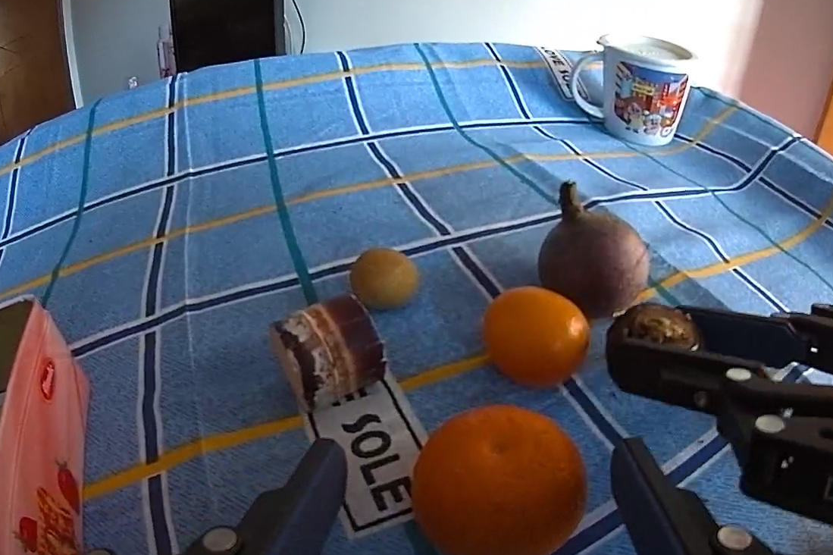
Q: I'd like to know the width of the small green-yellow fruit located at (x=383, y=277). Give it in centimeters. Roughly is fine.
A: 3 cm wide.
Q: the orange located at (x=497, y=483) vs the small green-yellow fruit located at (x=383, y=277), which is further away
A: That's the small green-yellow fruit.
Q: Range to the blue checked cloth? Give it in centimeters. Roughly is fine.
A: 24 cm from the camera.
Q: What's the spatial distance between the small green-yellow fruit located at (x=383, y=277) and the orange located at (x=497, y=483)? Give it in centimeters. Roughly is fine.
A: Around 11 cm.
